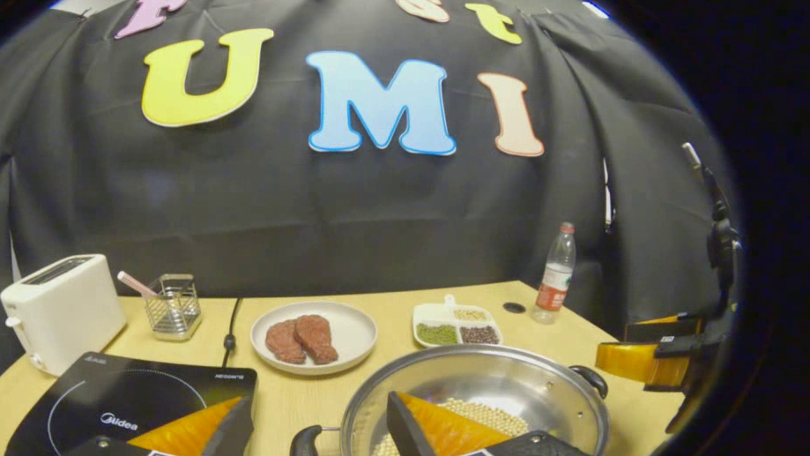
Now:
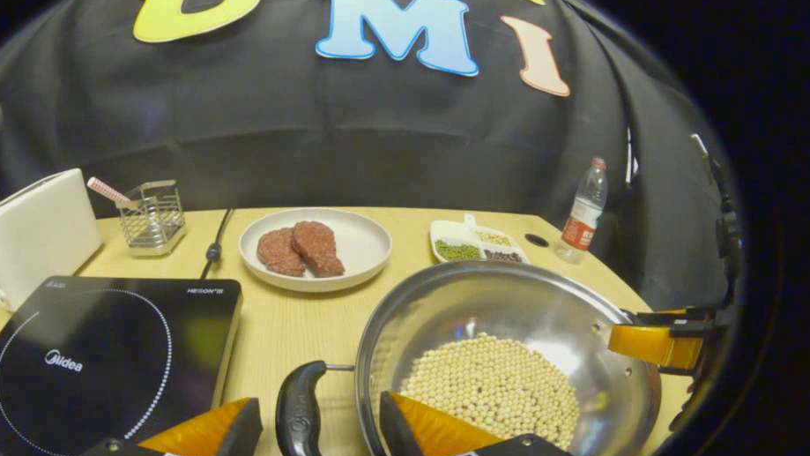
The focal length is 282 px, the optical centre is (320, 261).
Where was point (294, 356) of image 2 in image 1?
[299, 425]
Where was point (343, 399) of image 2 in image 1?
[333, 450]
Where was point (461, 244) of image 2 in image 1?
[440, 325]
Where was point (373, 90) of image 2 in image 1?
[361, 181]
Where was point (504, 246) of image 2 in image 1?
[480, 321]
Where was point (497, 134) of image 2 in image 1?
[474, 212]
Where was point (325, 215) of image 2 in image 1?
[322, 308]
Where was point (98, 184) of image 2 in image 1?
[126, 278]
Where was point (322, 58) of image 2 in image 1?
[314, 152]
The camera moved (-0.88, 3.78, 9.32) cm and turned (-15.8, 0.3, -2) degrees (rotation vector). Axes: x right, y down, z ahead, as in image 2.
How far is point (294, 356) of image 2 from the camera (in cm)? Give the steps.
In image 1: (299, 425)
Lens distortion: too large to triangulate
Depth ≈ 26.2 cm
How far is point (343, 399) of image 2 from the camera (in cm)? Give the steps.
In image 1: (333, 450)
Lens distortion: too large to triangulate
Depth ≈ 21.8 cm
